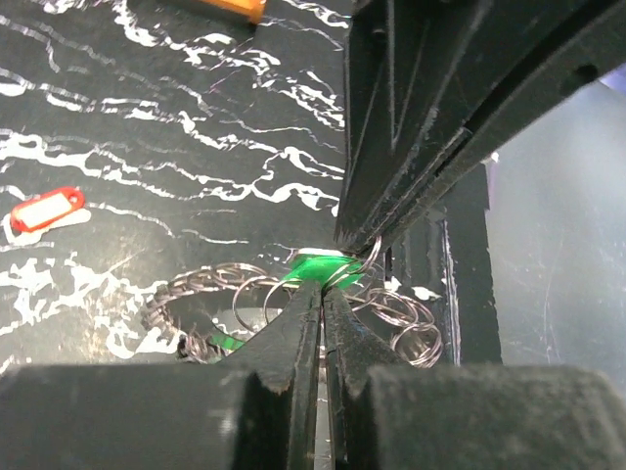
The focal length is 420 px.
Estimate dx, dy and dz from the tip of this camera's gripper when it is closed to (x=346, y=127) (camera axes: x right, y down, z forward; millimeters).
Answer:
(9, -56, -3)

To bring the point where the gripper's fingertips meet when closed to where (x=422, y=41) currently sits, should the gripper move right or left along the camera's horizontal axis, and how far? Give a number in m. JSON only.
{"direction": "right", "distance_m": 0.029}

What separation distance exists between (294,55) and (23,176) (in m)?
0.29

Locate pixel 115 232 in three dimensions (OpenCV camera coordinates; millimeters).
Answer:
(-149, -2, 325)

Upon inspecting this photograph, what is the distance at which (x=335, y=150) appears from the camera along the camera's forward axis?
433 mm

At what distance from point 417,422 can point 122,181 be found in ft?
1.16

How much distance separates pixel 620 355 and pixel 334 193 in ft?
1.23

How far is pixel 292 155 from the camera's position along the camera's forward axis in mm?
411

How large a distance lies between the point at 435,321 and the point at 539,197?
24.7cm

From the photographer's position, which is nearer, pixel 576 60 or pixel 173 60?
pixel 576 60

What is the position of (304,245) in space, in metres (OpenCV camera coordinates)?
(-0.007, 0.009, 0.376)

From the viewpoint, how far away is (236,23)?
0.46 metres

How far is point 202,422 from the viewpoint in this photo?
0.03 m

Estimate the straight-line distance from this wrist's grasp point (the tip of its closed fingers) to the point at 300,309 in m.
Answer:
0.04

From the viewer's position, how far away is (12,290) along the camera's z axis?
0.29 metres

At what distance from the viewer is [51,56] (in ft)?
1.20

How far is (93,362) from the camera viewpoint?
28.6 cm

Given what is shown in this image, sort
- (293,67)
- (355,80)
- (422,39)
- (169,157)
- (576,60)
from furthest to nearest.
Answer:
1. (293,67)
2. (169,157)
3. (355,80)
4. (422,39)
5. (576,60)

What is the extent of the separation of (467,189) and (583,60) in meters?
0.39

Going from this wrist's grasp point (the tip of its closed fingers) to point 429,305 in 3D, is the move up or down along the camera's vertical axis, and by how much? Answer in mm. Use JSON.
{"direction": "down", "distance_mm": 48}

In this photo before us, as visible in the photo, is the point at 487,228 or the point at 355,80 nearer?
the point at 355,80

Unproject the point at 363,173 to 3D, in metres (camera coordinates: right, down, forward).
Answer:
(0.016, -0.020, 0.136)

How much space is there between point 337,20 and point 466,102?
18.54 inches

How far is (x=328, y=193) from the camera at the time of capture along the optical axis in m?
0.41

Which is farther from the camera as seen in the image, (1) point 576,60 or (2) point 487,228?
(2) point 487,228

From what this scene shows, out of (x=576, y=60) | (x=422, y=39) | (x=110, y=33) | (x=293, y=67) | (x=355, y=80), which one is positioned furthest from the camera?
(x=293, y=67)

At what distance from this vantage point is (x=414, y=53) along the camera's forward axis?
0.12 metres
